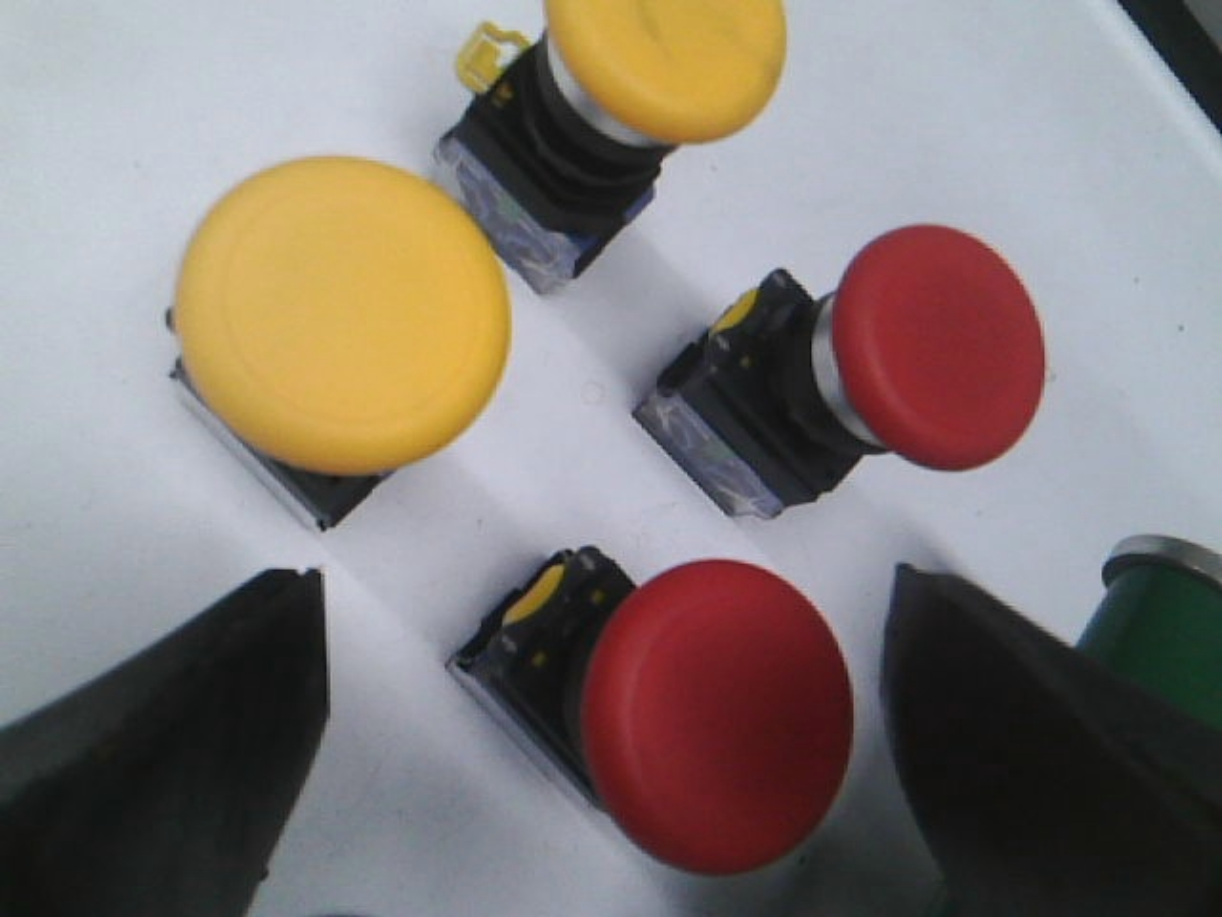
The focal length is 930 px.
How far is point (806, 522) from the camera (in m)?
0.217
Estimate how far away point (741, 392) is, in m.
0.173
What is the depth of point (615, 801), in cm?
11.4
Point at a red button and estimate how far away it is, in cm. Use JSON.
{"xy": [715, 698], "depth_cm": 11.8}
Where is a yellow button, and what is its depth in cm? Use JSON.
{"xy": [340, 310], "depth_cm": 10.9}
